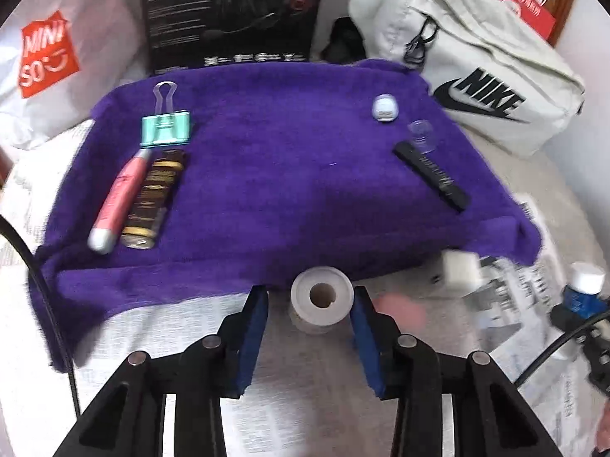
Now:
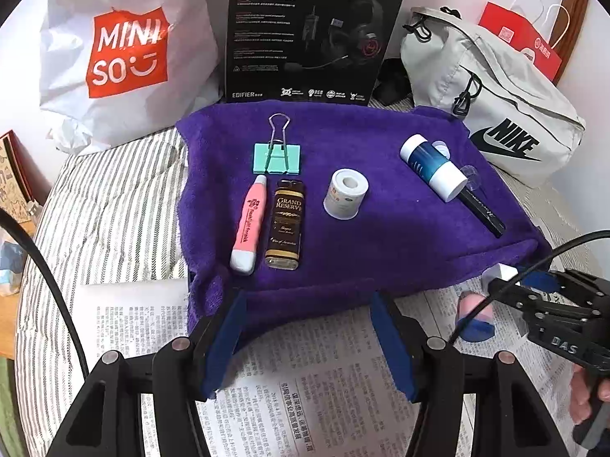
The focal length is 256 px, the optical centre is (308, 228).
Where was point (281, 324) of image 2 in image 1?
[127, 308]
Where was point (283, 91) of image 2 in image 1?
[207, 61]
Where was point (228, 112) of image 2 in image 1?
[134, 89]
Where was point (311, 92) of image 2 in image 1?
[239, 57]
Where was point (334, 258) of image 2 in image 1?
[194, 236]
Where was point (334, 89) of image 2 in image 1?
[266, 51]
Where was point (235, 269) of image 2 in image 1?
[91, 248]
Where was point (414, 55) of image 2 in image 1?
[362, 7]
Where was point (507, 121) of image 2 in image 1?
[479, 71]
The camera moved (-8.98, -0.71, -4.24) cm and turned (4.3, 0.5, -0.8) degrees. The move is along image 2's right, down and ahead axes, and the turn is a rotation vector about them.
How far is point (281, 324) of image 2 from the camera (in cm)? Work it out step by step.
Same point in image 1: (127, 308)
Lens distortion: too large to triangulate
Depth by eye ≈ 15.4 cm
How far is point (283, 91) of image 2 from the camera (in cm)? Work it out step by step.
Same point in image 1: (207, 61)
Lens distortion: too large to triangulate
Depth by eye ≈ 30.3 cm
